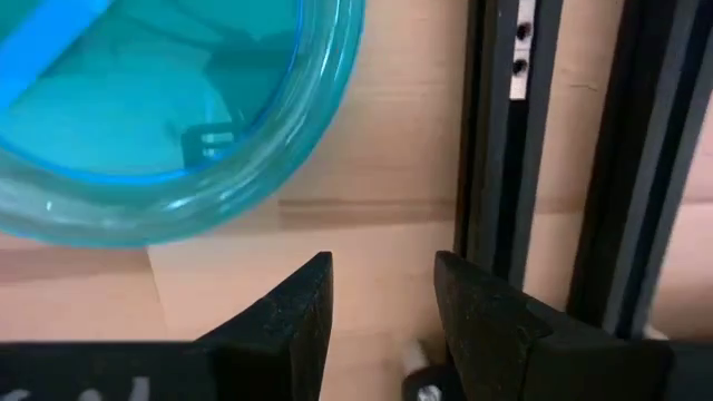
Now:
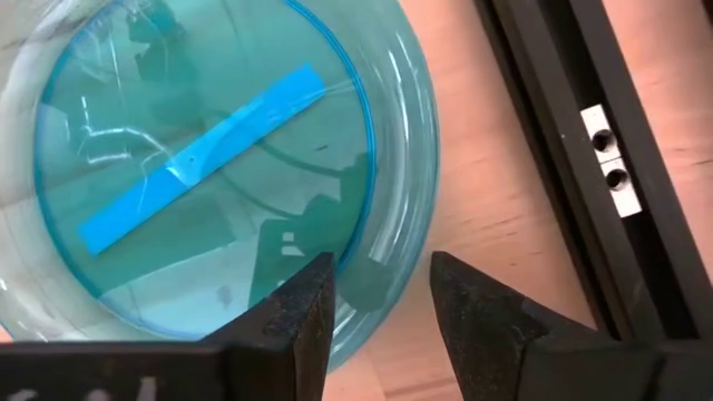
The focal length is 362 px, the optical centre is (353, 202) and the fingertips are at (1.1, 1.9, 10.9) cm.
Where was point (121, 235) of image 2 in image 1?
out of view
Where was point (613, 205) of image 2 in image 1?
[508, 88]
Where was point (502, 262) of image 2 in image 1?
[408, 118]
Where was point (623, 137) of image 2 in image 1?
[538, 35]
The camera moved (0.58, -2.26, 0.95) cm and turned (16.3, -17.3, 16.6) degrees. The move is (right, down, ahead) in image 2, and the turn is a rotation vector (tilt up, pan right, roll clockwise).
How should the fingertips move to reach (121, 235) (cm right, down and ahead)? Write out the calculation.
In image 1: out of view, so can't triangulate
Depth by eye ≈ 11.9 cm
Right of the camera = (x − centre x) × depth / focal length = (121 − 353) × 11.9 / 362 = -7.6 cm
Down from the camera = (y − centre y) × depth / focal length = (235 − 202) × 11.9 / 362 = 1.1 cm
Offset = (right, down, depth) − fingertips = (-7.6, 1.1, 11.9) − (1.1, 1.9, 10.9) = (-8.7, -0.8, 1.0) cm
Is that point where the fingertips would close? no
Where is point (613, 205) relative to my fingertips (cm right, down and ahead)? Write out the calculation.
In image 1: (508, 88)
Lens distortion: small
Corrected for the turn = (508, 88) rotated by (-16.3, 17.3, -16.6) degrees = (611, 124)
Shift in y = 124 − 205 = -81 px
Pixels from centre = 124 − 202 = -78 px
Depth = (focal length × move down − pixels from centre × move ahead) / shift = (362 × (-2.26) − (-78) × 0.95) / (-81) = (-818.12 − (-74.1)) / (-81) = -744.02 / (-81) = 9.2 cm
Right of the camera = (x − centre x) × depth / focal length = (613 − 353) × 9.2 / 362 = 6.6 cm
Down from the camera = (y − centre y) × depth / focal length = (205 − 202) × 9.2 / 362 = 0.1 cm
Offset = (right, down, depth) − fingertips = (6.6, 0.1, 9.2) − (1.1, 1.9, 10.9) = (5.5, -1.8, -1.7) cm
Is that point where the fingertips would close? no
